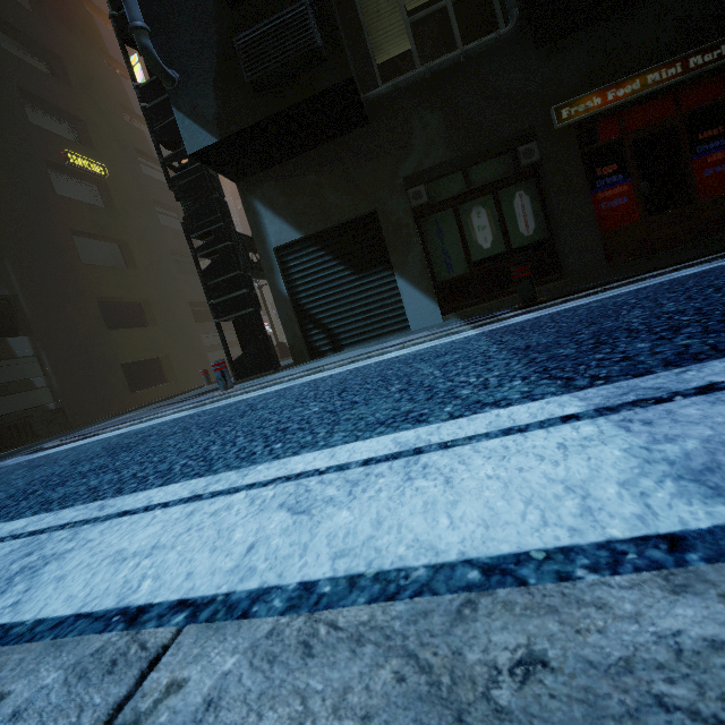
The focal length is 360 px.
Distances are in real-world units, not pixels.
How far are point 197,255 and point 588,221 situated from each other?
779cm

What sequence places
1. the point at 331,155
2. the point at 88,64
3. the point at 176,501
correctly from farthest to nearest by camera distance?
1. the point at 88,64
2. the point at 331,155
3. the point at 176,501

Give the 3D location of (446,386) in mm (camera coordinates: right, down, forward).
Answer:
(440, 127, 1890)

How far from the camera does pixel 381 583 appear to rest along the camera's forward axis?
661 millimetres

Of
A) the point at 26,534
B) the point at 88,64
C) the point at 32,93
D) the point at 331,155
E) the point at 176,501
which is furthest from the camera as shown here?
the point at 88,64

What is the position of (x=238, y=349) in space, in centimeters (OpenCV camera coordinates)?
(-871, -91, 2545)

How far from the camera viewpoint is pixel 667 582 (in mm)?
440

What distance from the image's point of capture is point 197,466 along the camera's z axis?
1830 mm

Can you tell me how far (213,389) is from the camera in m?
8.59

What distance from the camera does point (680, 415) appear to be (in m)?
0.87

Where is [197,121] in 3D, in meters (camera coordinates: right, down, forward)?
(-2.74, -3.99, 6.02)

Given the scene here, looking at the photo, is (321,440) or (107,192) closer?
(321,440)

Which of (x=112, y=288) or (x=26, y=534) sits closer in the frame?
(x=26, y=534)

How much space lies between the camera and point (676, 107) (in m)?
6.07

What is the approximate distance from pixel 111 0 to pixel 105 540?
1108 centimetres

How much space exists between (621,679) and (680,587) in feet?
0.49

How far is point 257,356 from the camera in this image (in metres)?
8.05

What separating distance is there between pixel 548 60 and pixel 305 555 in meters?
8.42

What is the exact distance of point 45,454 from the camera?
5.25 metres

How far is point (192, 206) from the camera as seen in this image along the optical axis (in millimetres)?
7863

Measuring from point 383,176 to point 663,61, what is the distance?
188 inches

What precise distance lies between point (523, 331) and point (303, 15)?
575cm

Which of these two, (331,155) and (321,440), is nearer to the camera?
(321,440)
